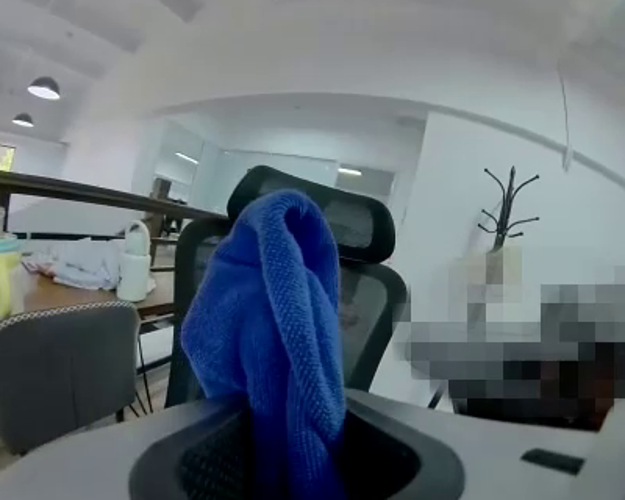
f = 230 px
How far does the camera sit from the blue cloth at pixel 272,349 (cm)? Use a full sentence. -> The distance between the camera and the blue cloth at pixel 272,349 comes out to 7.4 cm.
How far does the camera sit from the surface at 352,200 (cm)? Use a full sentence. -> The distance between the camera and the surface at 352,200 comes out to 55.5 cm.
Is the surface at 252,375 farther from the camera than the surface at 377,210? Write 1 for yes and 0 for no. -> 0
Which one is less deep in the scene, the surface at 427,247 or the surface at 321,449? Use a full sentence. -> Of the surface at 321,449 and the surface at 427,247, the one nearer the lens is the surface at 321,449.
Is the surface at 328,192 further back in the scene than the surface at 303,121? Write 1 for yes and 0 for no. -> 0
